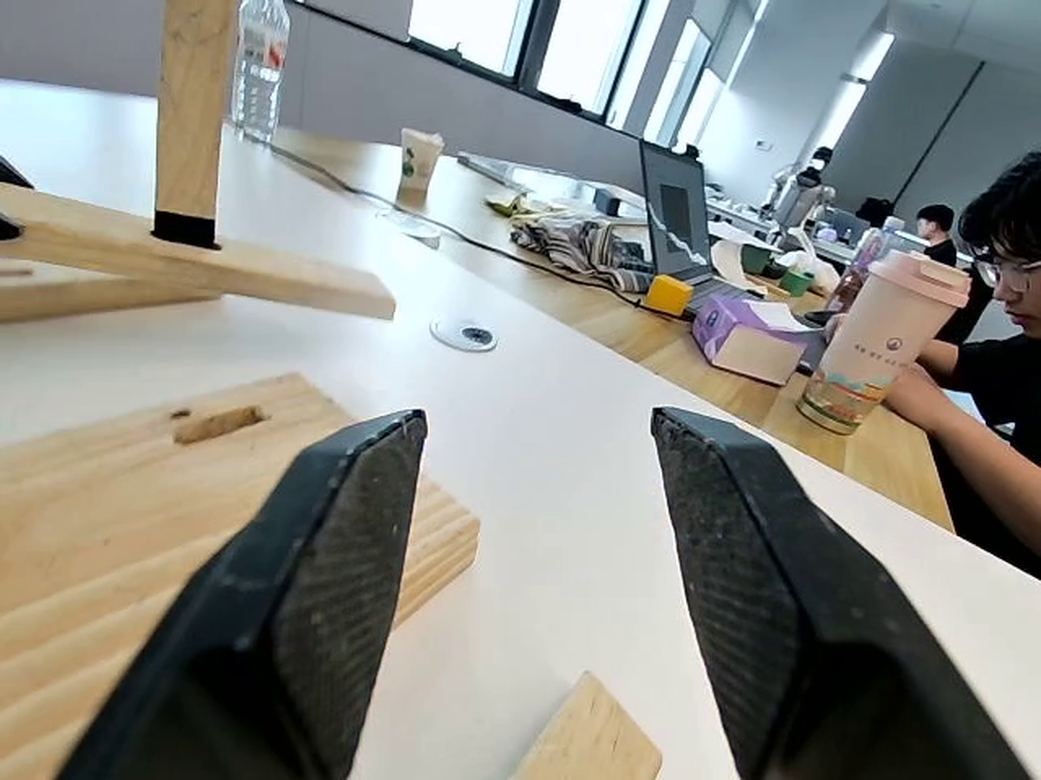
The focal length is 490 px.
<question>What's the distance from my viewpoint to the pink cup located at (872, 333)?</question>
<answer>Approx. 496 millimeters.</answer>
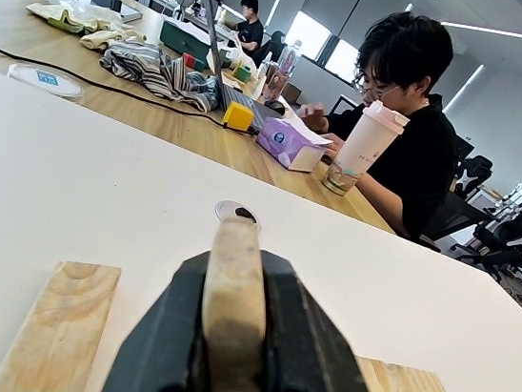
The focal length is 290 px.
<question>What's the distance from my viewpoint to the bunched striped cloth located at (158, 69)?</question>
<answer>Approx. 607 millimeters.</answer>
